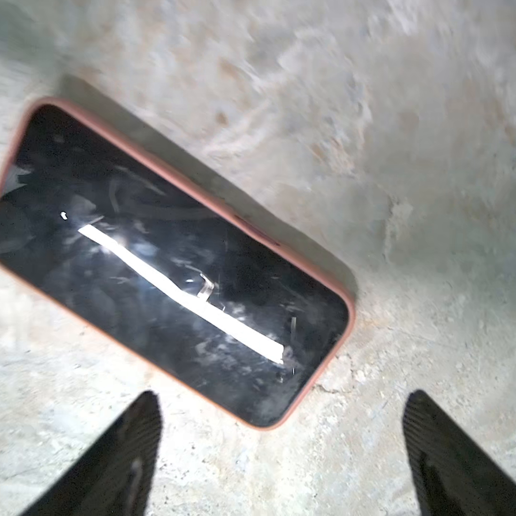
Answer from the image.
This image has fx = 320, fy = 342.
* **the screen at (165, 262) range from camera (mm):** 132
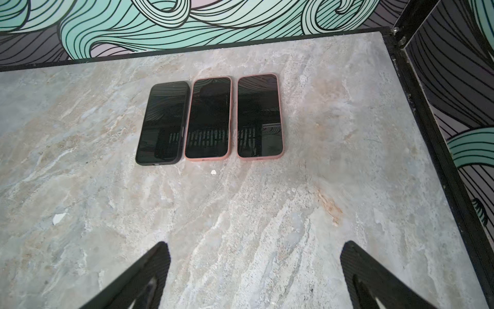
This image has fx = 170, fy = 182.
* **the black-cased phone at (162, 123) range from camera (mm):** 298
